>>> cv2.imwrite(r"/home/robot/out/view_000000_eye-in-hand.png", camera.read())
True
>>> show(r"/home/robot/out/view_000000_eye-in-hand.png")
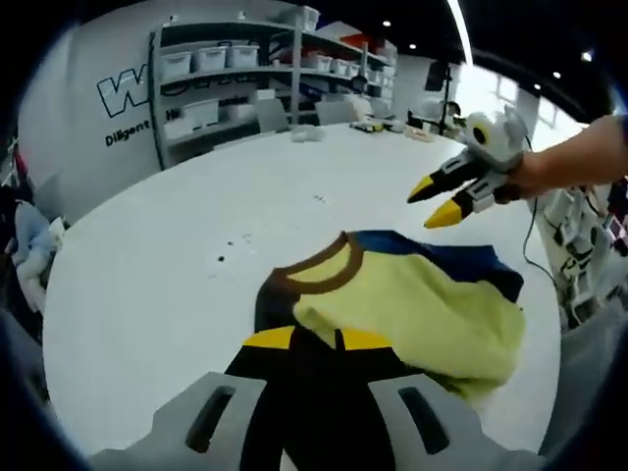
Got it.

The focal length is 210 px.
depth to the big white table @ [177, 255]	0.9 ft
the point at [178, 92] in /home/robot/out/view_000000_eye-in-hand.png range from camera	4.8 ft
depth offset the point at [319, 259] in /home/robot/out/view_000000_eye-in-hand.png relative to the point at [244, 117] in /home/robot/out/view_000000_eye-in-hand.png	-5.0 ft
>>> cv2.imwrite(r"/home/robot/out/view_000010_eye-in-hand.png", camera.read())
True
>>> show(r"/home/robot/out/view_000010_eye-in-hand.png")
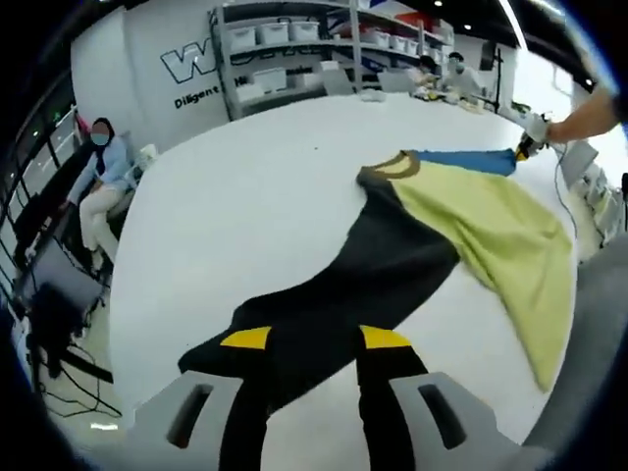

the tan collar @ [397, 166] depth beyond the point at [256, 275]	0.4 ft
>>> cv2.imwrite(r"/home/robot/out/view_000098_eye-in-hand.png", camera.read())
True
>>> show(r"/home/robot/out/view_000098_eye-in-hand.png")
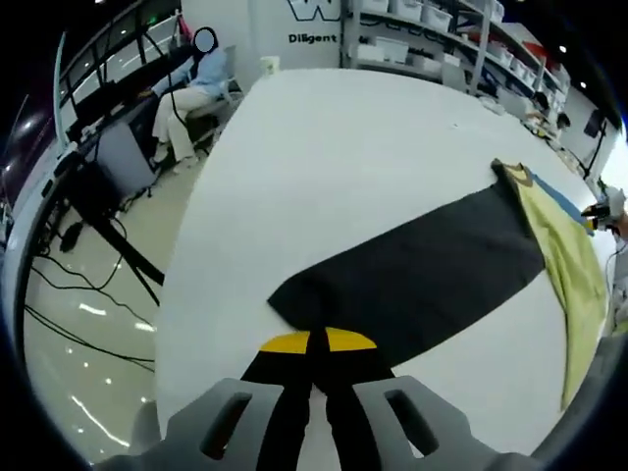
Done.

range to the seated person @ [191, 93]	3.6 ft
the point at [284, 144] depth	0.9 ft
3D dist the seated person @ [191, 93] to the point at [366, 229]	5.7 ft
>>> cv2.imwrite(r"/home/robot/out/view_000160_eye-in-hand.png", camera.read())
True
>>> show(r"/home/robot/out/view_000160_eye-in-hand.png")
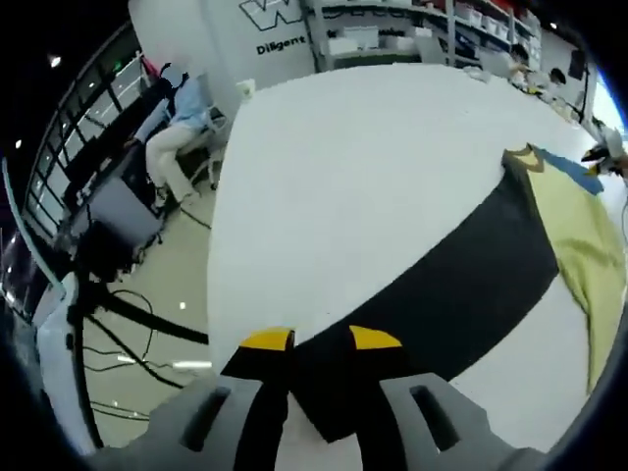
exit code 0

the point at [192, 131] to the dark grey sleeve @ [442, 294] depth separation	3.6 ft
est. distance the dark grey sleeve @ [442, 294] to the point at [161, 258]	5.8 ft
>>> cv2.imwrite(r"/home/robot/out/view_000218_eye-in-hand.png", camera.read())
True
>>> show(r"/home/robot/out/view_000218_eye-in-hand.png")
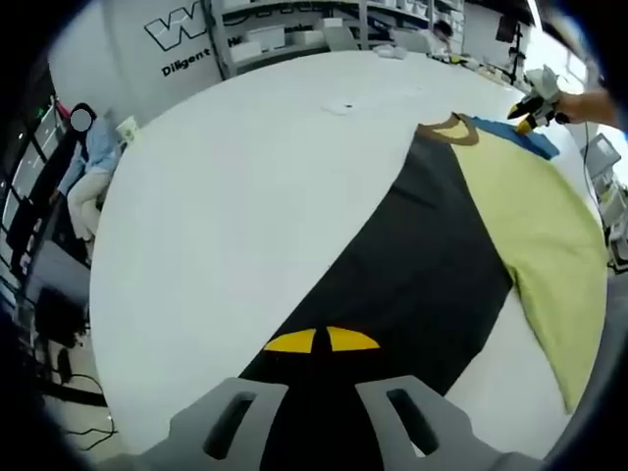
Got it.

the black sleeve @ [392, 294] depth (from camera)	0.4 ft
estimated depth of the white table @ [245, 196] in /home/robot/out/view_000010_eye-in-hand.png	1.1 ft
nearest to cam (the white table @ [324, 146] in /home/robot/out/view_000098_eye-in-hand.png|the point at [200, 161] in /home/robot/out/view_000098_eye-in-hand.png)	The white table @ [324, 146] in /home/robot/out/view_000098_eye-in-hand.png
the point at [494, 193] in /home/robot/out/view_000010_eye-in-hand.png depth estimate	0.9 ft
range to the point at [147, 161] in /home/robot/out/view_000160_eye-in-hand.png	3.8 ft
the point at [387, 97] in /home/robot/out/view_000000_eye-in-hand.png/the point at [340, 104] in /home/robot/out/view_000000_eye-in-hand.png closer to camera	The point at [340, 104] in /home/robot/out/view_000000_eye-in-hand.png
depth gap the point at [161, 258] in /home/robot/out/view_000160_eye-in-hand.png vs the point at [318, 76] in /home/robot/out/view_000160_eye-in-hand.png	2.1 ft
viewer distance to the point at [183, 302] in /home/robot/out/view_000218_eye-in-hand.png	0.5 ft
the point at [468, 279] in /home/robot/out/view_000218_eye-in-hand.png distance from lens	0.4 ft
